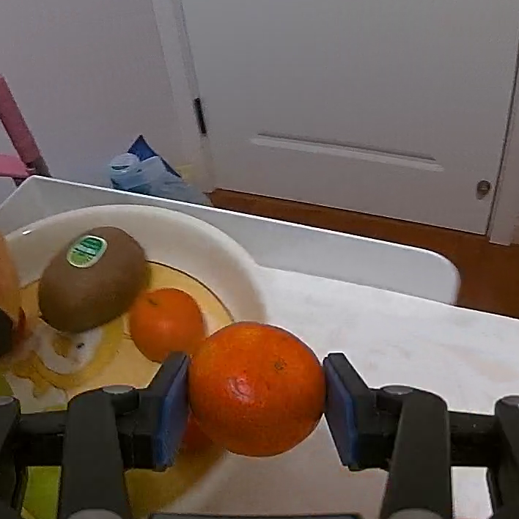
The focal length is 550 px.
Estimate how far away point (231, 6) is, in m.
1.162
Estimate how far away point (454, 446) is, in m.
0.089
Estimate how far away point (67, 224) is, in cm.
31.4
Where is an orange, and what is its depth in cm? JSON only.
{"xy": [255, 382], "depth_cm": 11.8}
